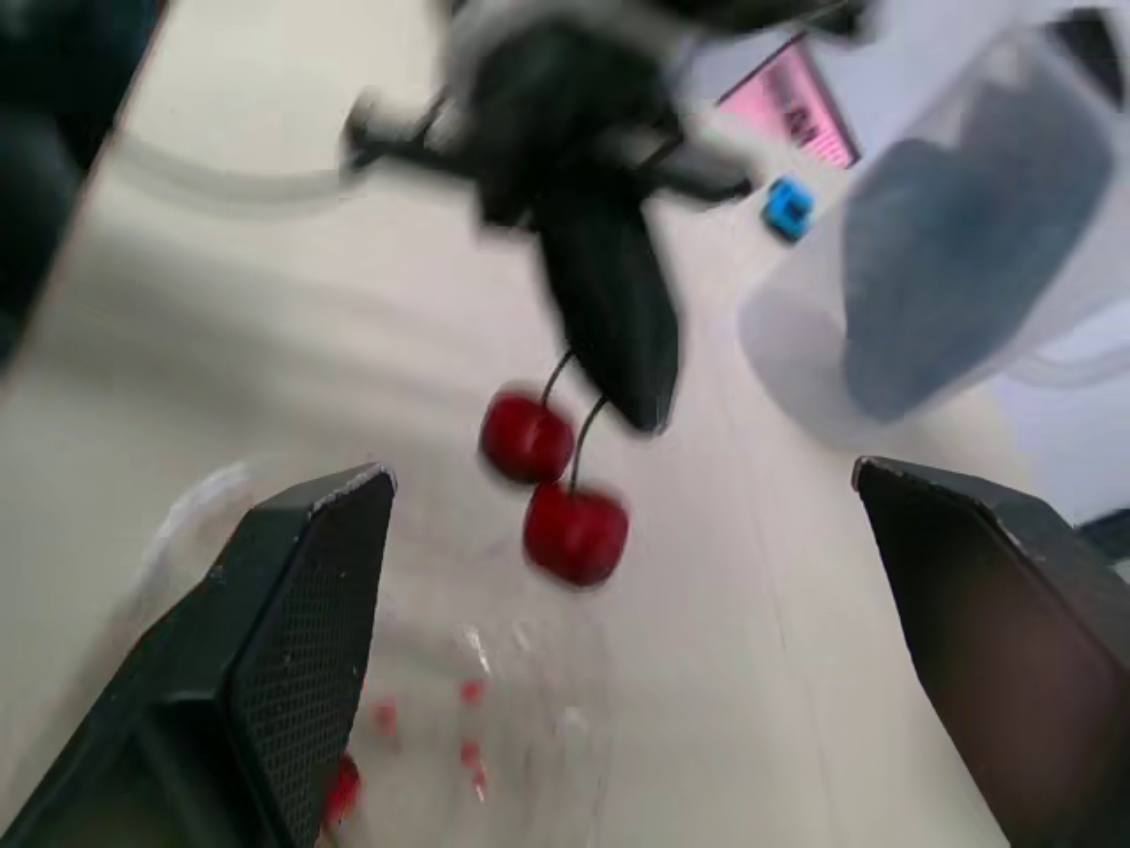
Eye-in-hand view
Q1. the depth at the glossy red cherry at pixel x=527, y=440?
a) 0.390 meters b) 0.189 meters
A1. b

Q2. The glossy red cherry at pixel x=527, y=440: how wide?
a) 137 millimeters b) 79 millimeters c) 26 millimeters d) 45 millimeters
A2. c

